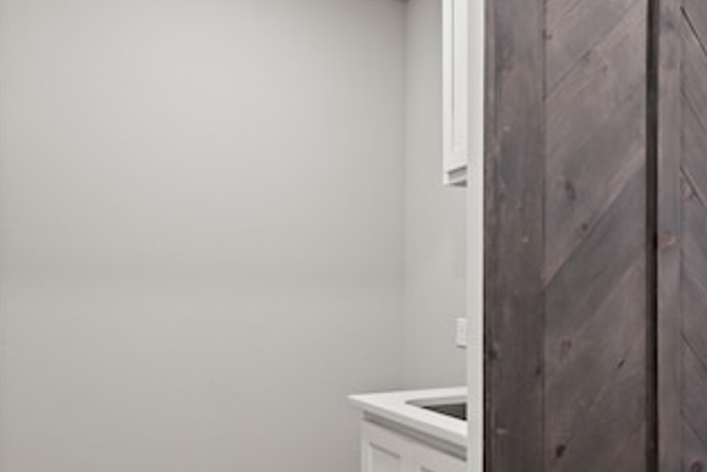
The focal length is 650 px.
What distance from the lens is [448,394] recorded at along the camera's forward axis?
6.99 feet

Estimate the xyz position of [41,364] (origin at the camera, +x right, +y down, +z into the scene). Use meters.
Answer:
(-1.18, 0.52, 2.78)

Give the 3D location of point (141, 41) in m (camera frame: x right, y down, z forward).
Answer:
(-0.83, -0.77, 3.07)

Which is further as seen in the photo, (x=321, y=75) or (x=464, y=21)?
(x=321, y=75)

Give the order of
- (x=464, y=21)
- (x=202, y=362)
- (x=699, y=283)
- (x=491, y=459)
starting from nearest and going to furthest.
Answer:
1. (x=491, y=459)
2. (x=699, y=283)
3. (x=464, y=21)
4. (x=202, y=362)

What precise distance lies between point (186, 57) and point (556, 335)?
2.32 metres

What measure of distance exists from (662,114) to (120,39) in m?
2.31

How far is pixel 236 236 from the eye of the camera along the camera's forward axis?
3115 mm

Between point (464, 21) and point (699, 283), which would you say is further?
point (464, 21)

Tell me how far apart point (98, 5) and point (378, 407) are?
2.08 meters

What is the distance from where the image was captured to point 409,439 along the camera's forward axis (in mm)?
1721

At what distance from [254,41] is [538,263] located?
228 cm

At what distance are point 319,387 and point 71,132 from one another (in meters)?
1.47

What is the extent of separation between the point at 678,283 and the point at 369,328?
6.60ft

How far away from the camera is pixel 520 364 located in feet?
4.16

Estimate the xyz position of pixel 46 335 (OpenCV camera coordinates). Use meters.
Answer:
(-1.16, 0.41, 2.80)

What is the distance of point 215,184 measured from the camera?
311 centimetres

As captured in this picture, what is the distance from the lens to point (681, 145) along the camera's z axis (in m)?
1.51

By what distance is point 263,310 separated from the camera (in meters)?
3.13

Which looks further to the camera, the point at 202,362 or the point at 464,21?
the point at 202,362

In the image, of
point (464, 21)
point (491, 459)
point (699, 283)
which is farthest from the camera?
point (464, 21)

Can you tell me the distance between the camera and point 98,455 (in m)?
2.79

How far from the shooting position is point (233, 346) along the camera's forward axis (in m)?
3.06
